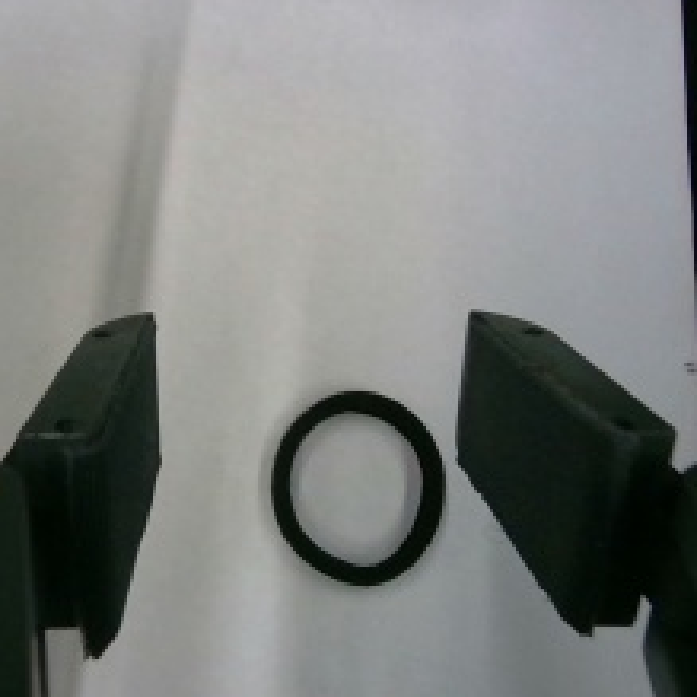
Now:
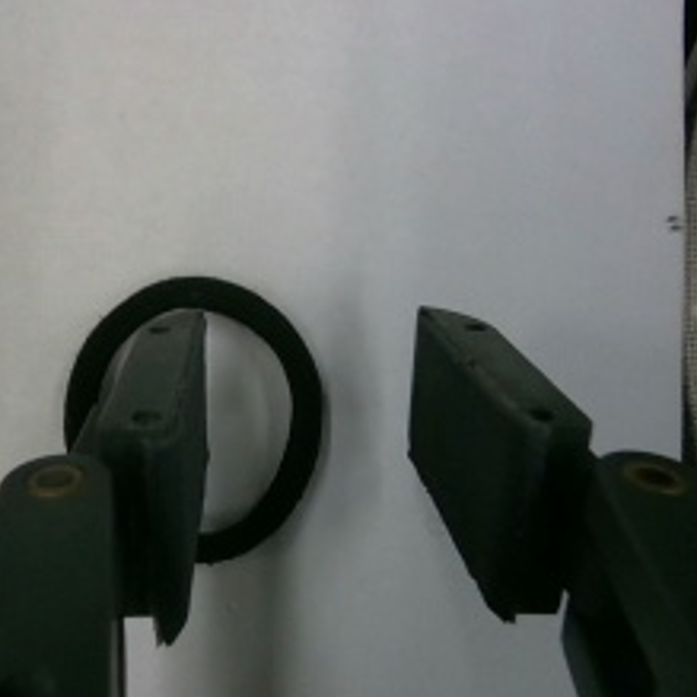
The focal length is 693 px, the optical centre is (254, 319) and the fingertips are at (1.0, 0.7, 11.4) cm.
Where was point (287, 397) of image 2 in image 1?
[419, 474]
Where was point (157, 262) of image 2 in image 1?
[331, 381]
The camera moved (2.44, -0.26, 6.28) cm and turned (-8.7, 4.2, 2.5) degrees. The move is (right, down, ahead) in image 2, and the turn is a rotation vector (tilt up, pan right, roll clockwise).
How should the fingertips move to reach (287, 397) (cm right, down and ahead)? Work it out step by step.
Match in image 1: (419, 474)
Lens distortion: small
Without the rotation = (419, 474) rotated by (8.7, -4.2, -2.5) degrees = (367, 359)
Disparity in x = 367 − 287 = 80 px
Pixels from centre = 367 − 254 = 113 px
Depth = (focal length × move right − pixels from centre × move ahead) / disparity = (693 × 2.44 − 113 × 6.28) / 80 = (1690.92 − 709.64) / 80 = 981.28 / 80 = 12.3 cm
Right of the camera = (x − centre x) × depth / focal length = (287 − 254) × 12.3 / 693 = 0.6 cm
Down from the camera = (y − centre y) × depth / focal length = (397 − 319) × 12.3 / 693 = 1.4 cm
From the fingertips = (right, down, depth) − fingertips = (0.6, 1.4, 12.3) − (1.0, 0.7, 11.4) = (-0.4, 0.7, 0.9) cm
Would the fingertips close on that exact spot? maybe
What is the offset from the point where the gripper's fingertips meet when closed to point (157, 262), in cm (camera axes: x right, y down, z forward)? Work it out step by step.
Match in image 1: (331, 381)
Lens distortion: small
Without the rotation = (331, 381) rotated by (8.7, -4.2, -2.5) degrees = (280, 273)
Disparity in x = 280 − 157 = 123 px
Pixels from centre = 280 − 254 = 26 px
Depth = (focal length × move right − pixels from centre × move ahead) / disparity = (693 × 2.44 − 26 × 6.28) / 123 = (1690.92 − 163.28) / 123 = 1527.64 / 123 = 12.4 cm
Right of the camera = (x − centre x) × depth / focal length = (157 − 254) × 12.4 / 693 = -1.7 cm
Down from the camera = (y − centre y) × depth / focal length = (262 − 319) × 12.4 / 693 = -1.0 cm
From the fingertips = (right, down, depth) − fingertips = (-1.7, -1.0, 12.4) − (1.0, 0.7, 11.4) = (-2.7, -1.7, 1.0) cm
Would the fingertips close on that exact spot? no
